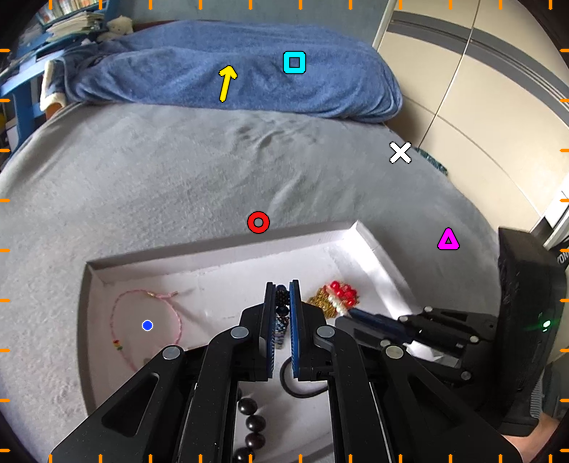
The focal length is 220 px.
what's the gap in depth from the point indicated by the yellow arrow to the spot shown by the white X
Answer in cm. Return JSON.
{"answer_cm": 10.7}
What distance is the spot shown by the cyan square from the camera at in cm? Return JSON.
{"answer_cm": 64.2}
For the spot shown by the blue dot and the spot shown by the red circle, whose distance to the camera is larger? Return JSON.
{"answer": "spot shown by the red circle"}
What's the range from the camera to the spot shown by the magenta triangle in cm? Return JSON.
{"answer_cm": 36.3}
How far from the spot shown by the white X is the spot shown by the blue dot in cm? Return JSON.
{"answer_cm": 79.9}
